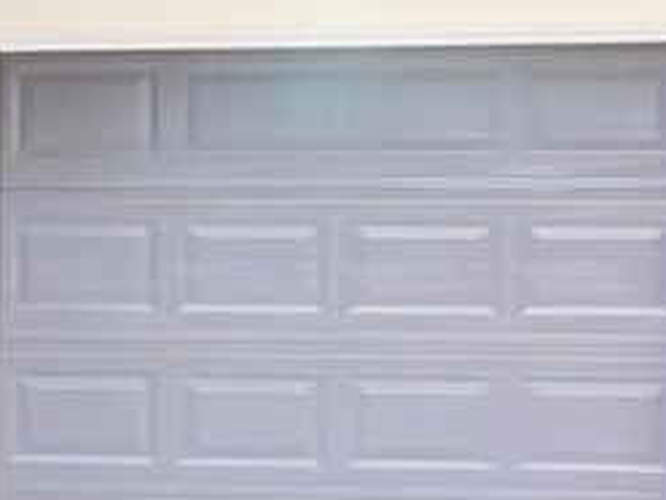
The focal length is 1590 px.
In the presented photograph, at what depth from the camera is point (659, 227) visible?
508 centimetres

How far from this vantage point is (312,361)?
17.4ft

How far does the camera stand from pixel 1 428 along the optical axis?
5458mm

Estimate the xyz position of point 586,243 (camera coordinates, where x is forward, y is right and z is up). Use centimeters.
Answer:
(512, 82, 2)

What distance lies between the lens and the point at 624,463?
5101 mm

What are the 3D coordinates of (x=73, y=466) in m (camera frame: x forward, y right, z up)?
(5.43, -0.85, -0.72)

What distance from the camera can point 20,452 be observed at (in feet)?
17.9

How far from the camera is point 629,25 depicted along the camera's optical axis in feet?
16.3

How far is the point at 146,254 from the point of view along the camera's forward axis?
5391 mm

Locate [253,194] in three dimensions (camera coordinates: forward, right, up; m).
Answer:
(5.33, -0.25, 0.18)

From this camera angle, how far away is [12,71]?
5.44 meters

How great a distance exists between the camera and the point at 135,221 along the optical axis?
5.39 metres
